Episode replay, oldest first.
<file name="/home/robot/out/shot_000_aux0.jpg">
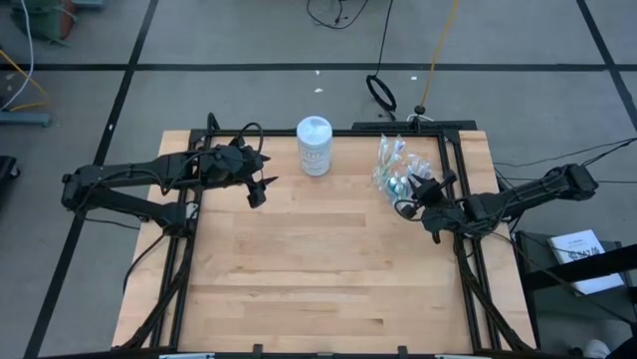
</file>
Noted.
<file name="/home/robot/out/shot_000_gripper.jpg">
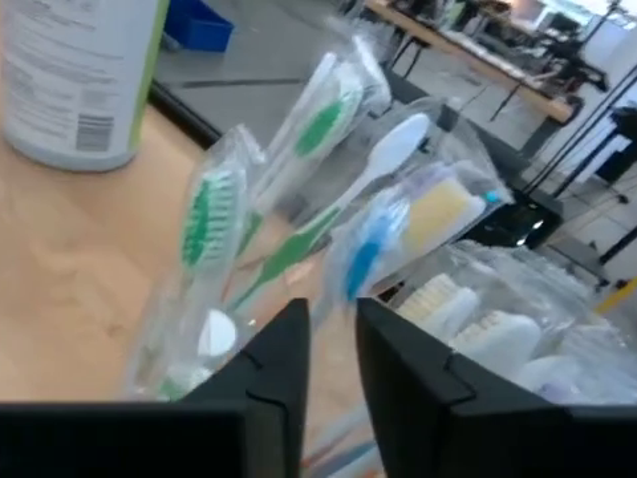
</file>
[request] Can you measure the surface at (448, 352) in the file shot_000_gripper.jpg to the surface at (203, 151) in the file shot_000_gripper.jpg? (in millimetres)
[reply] Approximately 397mm
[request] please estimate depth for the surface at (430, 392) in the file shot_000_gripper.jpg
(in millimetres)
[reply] Approximately 63mm
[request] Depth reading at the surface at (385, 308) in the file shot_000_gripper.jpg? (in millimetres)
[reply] Approximately 99mm
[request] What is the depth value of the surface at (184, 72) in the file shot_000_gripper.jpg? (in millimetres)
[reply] Approximately 2557mm
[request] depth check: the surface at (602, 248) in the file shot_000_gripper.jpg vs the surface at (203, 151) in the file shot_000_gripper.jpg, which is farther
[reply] The surface at (602, 248) in the file shot_000_gripper.jpg
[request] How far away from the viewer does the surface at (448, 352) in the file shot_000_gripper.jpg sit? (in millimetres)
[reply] Approximately 76mm
